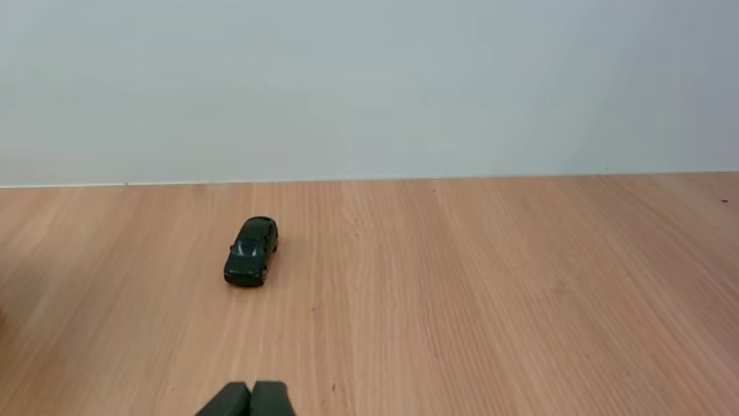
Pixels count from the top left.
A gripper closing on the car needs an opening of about 2.8 cm.
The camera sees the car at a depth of 35.1 cm.
